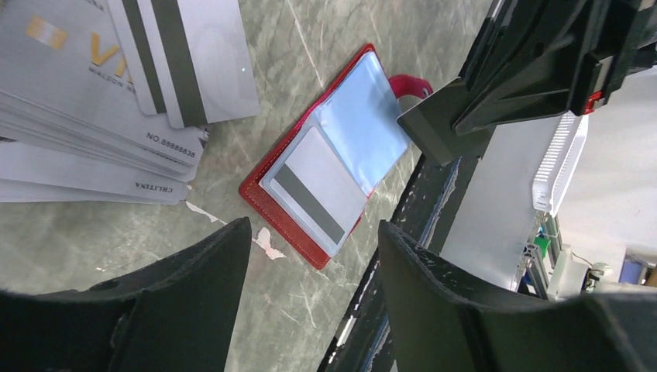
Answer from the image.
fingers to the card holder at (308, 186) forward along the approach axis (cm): 7
